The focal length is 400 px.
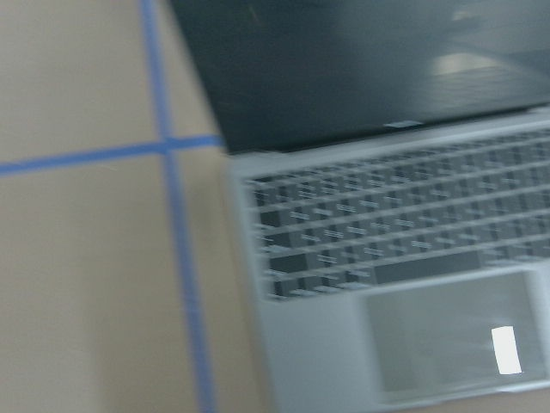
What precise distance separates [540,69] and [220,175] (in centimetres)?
25.2

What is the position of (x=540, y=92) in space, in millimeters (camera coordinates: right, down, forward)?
(193, -84, 288)

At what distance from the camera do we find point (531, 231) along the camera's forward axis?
12.40 inches

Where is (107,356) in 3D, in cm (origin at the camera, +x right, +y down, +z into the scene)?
(-14.7, 13.1, 35.1)

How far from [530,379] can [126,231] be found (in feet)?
1.165

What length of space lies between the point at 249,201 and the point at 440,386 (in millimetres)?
216

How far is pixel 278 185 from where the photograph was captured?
1.095 ft

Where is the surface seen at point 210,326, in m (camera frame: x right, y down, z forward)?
(-0.055, 0.102, 0.344)

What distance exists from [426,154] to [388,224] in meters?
0.066

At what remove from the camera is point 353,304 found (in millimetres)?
326

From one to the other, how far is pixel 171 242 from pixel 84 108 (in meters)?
0.148

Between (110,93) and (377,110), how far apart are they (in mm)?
240

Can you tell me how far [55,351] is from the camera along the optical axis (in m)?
0.355

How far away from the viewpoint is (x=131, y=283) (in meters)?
0.352

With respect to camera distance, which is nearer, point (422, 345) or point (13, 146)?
point (422, 345)

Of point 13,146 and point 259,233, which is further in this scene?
point 13,146

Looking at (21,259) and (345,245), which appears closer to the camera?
(345,245)

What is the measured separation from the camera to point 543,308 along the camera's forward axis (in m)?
0.312

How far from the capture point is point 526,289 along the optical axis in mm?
314

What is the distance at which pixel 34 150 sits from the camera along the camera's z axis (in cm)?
36.7

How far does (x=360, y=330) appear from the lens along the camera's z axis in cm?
32.6
